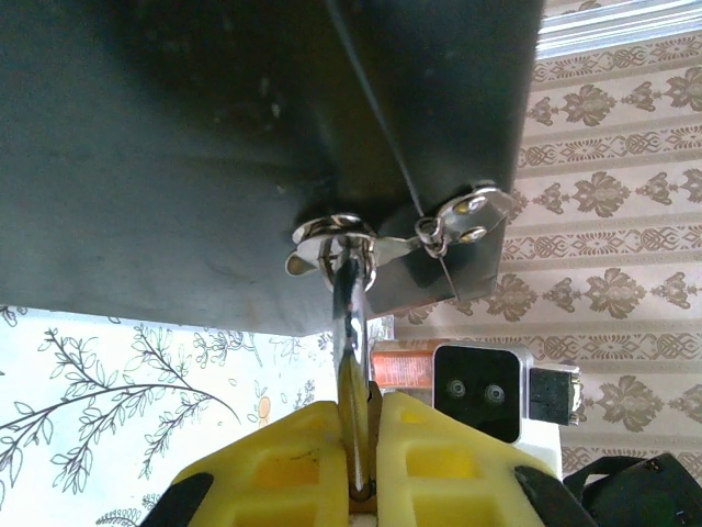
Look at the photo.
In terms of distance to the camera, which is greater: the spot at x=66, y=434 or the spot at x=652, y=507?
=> The spot at x=652, y=507
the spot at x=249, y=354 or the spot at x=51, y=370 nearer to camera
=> The spot at x=51, y=370
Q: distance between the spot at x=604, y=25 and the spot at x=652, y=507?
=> About 670 mm
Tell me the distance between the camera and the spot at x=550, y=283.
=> About 594 mm
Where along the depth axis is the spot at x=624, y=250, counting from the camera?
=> About 577 mm
